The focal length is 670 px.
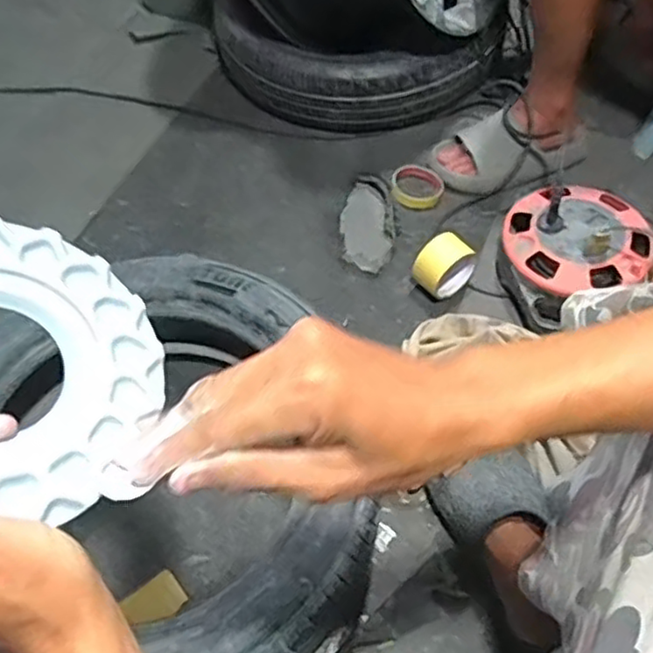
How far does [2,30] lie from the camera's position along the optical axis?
143.9 centimetres

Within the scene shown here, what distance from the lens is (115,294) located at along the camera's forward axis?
376mm

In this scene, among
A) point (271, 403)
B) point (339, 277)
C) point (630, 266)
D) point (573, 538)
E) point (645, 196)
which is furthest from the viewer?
point (645, 196)

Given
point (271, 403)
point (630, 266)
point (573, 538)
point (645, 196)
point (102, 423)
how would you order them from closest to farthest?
1. point (271, 403)
2. point (102, 423)
3. point (573, 538)
4. point (630, 266)
5. point (645, 196)

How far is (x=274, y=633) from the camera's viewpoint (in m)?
0.61

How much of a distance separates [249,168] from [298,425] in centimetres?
94.0

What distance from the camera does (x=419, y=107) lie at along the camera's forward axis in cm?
117.6

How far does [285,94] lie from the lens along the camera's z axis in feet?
3.83

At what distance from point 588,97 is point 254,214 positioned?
2.256 ft

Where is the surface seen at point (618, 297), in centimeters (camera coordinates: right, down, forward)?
(21.4, -2.1, 49.2)

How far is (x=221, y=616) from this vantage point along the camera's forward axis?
61.5cm

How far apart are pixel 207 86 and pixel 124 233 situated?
0.38m

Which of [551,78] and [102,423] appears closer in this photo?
[102,423]

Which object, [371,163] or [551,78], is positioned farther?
[371,163]

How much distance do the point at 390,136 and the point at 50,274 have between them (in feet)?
3.08

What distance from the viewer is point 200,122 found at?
1242 mm

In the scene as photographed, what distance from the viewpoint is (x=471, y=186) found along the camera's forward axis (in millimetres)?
1111

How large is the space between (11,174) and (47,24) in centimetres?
45.7

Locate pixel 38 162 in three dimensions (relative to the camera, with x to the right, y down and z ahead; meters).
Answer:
(-0.514, -0.293, 1.199)

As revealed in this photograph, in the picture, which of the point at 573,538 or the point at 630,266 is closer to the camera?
the point at 573,538

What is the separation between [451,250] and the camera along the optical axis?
0.97 meters

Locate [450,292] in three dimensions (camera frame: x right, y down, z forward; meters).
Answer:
(0.184, -0.050, 1.001)

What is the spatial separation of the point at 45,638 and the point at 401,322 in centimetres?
74.9
